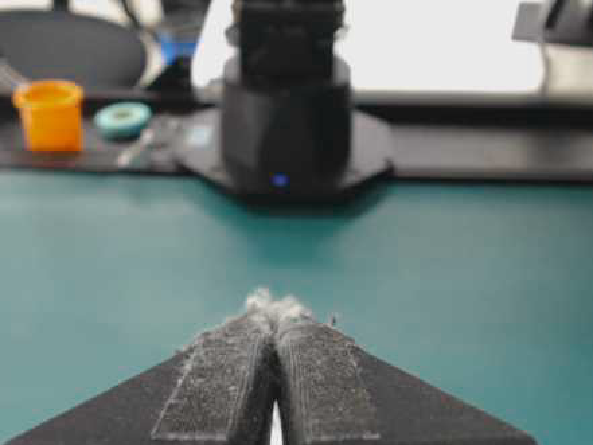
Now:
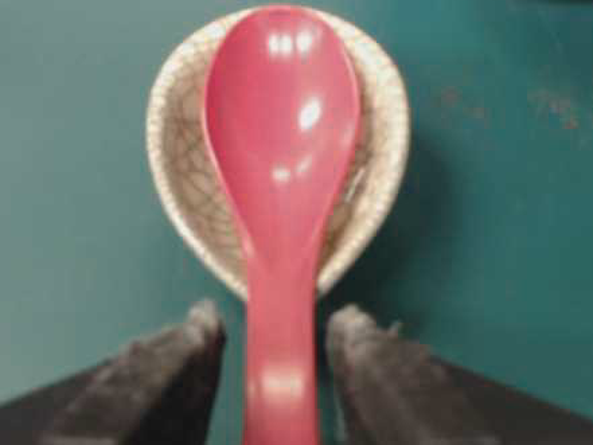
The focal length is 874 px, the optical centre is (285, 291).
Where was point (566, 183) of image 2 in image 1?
out of view
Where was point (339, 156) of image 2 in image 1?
out of view
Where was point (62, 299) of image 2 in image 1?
out of view
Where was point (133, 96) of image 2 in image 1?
out of view
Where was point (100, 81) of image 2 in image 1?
out of view
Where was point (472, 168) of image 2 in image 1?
out of view
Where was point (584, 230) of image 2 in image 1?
out of view
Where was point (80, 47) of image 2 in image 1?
out of view
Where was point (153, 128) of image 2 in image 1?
out of view
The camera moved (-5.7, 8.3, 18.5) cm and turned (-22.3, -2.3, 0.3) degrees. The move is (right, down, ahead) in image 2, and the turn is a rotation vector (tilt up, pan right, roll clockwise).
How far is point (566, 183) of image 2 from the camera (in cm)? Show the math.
Same point in image 1: out of view, so can't triangulate
Estimated depth ≈ 24.1 cm
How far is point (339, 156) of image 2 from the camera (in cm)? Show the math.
Same point in image 1: out of view, so can't triangulate
Estimated depth ≈ 21.7 cm
